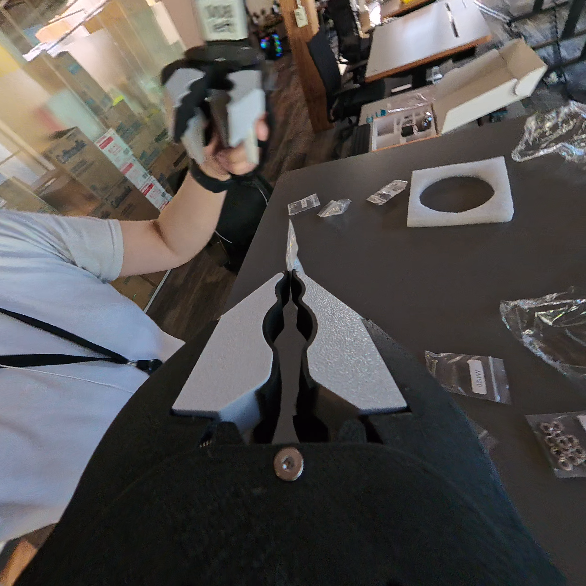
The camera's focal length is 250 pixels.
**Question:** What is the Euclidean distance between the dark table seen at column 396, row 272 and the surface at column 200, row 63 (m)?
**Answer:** Roughly 0.30 m in a straight line.

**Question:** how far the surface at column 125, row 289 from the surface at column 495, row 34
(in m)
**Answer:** approx 5.29 m

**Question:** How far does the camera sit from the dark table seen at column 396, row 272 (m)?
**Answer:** That's 0.32 m.

